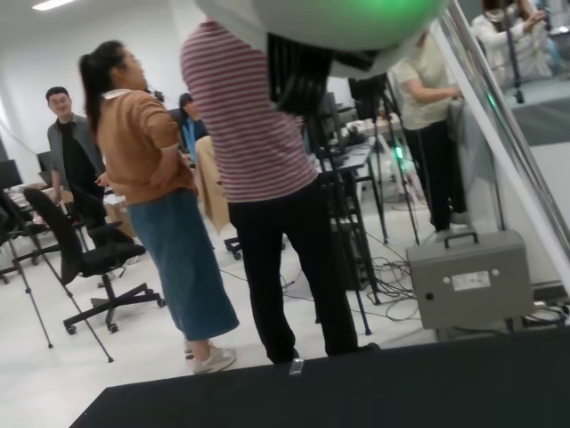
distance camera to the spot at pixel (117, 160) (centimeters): 211.0
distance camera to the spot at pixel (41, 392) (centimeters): 280.0
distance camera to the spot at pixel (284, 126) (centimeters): 169.8
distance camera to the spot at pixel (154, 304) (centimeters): 375.2
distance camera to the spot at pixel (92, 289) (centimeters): 443.2
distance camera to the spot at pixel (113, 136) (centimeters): 207.2
